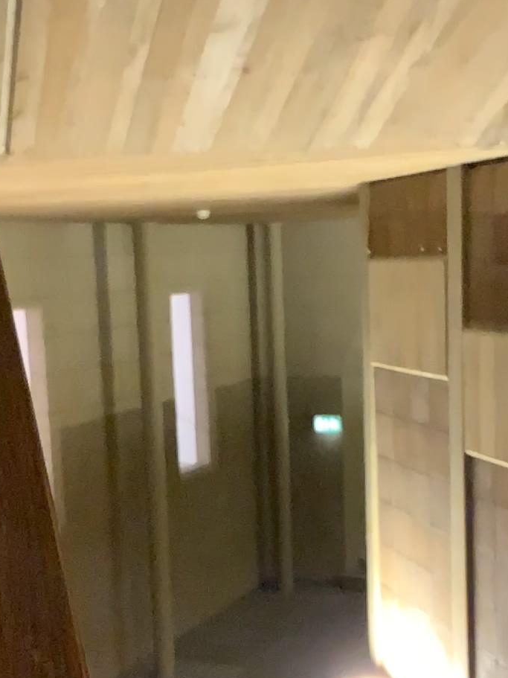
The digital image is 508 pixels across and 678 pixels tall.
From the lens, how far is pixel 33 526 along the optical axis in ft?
1.87

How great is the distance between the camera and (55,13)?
3.52m

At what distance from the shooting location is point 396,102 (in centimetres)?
445

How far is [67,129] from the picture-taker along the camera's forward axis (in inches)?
168

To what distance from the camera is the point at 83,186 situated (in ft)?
16.5

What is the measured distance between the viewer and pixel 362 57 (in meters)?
4.06
